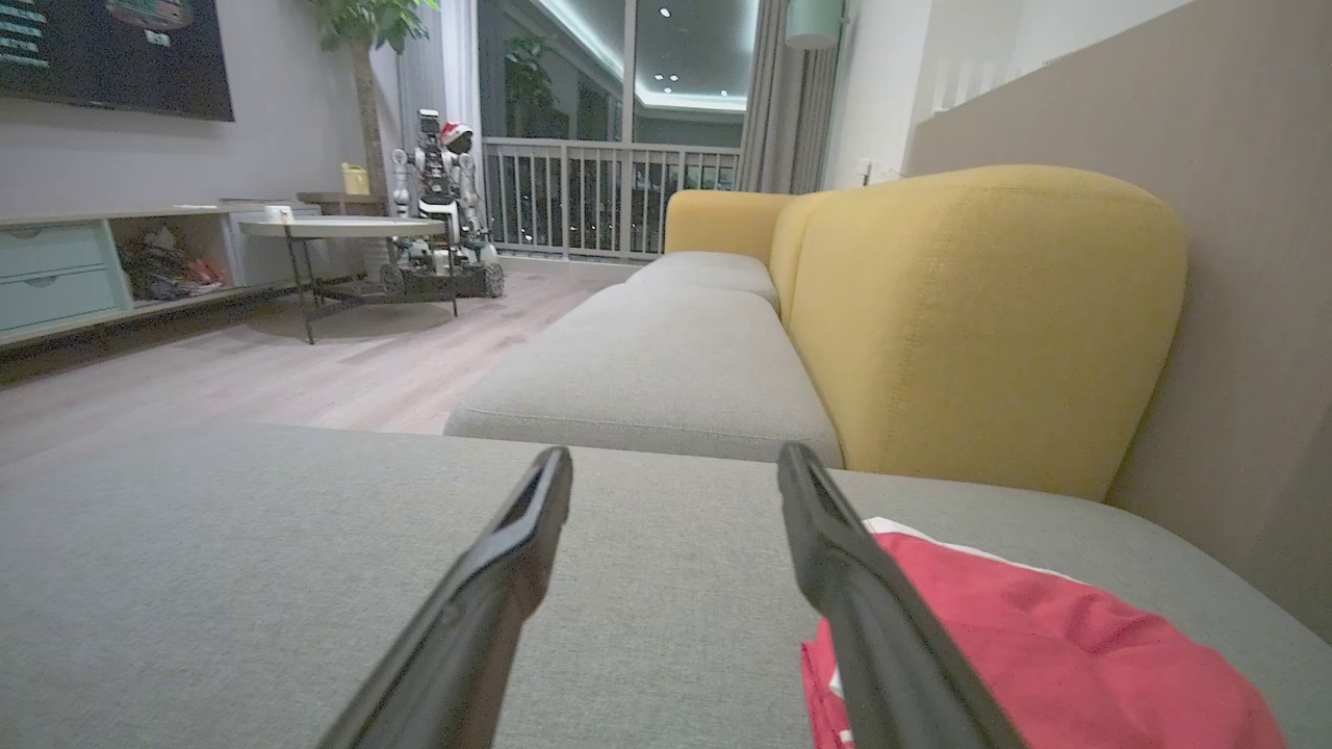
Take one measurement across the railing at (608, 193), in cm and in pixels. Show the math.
Actual size ≈ 85.4 cm
Edges: (606, 258), (611, 143)
Apparent size = √((611 - 606)² + (258 - 143)²) = 115 px
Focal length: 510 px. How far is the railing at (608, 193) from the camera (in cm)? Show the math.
Distance from the camera = focal length × actual size / apparent size = 510 × 85.4 / 115 = 378.7 cm
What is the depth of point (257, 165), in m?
2.585
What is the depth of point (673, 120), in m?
3.817
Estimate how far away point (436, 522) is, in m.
0.377
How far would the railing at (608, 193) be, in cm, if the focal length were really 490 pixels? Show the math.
Distance from the camera = focal length × actual size / apparent size = 490 × 85.4 / 115 = 363.9 cm
